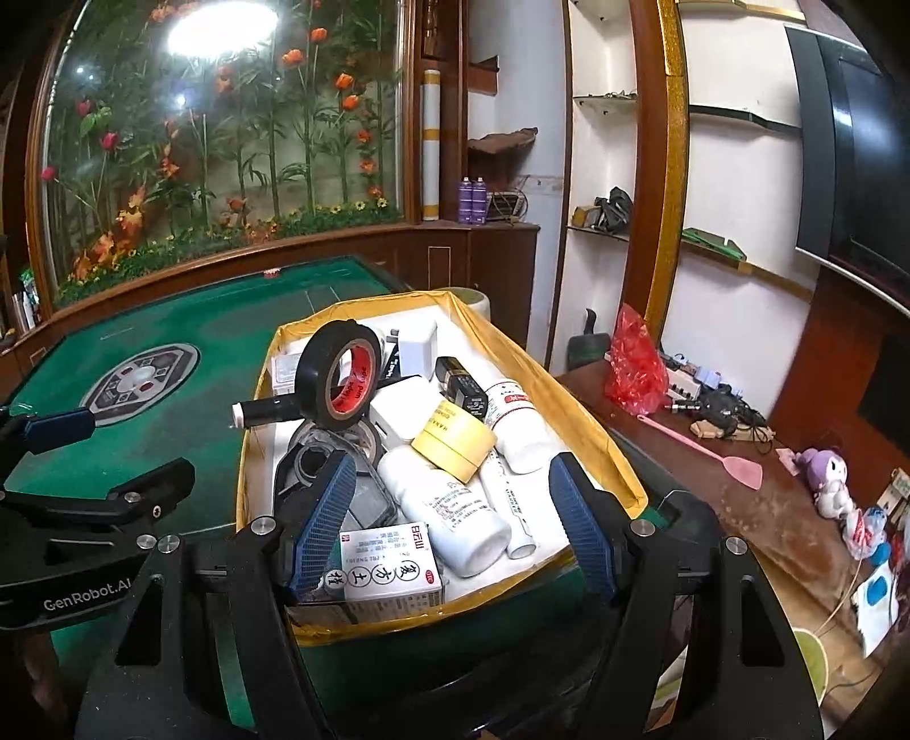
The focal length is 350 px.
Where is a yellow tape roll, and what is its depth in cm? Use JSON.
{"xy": [451, 441], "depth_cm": 18.8}
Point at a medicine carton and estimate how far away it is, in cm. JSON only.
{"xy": [387, 563], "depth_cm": 12.8}
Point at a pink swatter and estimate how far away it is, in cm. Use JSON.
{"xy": [727, 461], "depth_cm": 71.5}
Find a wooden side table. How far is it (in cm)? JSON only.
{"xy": [739, 501], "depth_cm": 59.7}
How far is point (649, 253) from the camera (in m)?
1.01
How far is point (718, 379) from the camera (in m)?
0.90
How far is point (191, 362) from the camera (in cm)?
35.0
